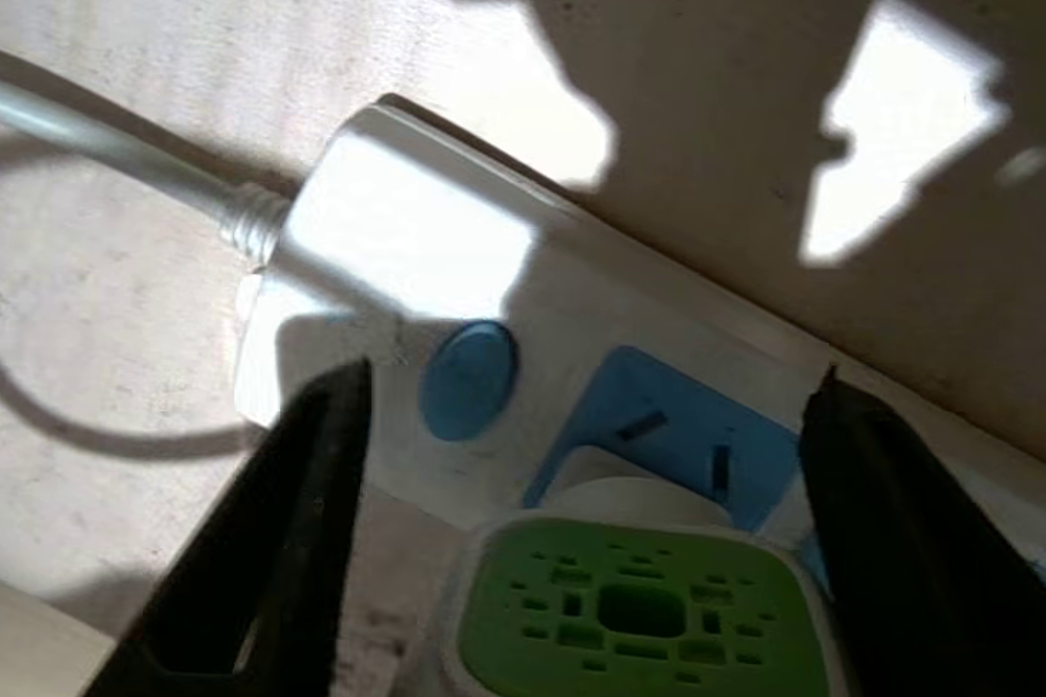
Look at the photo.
How much jaw opening does the round blue button require in millimeters? Return JSON.
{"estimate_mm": 14}
What depth does the camera see the round blue button at in millimeters? Return JSON.
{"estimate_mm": 145}
Could you work out the distance between the white power strip seen at (x=435, y=246) and the round blue button seen at (x=467, y=382) in millimeters? Return JSON.
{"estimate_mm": 21}
